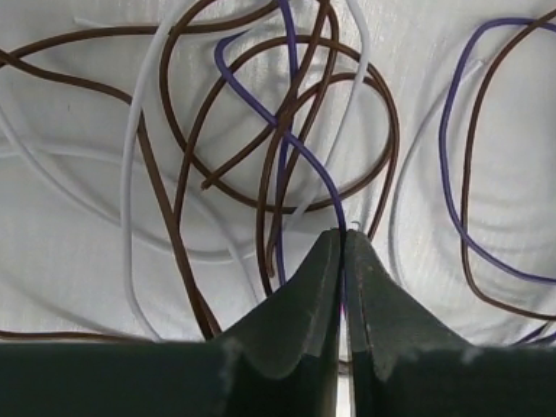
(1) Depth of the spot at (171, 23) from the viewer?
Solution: 0.131 m
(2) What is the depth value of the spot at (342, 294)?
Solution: 0.105 m
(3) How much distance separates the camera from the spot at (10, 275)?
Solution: 0.144 m
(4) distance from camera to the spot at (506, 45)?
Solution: 0.149 m
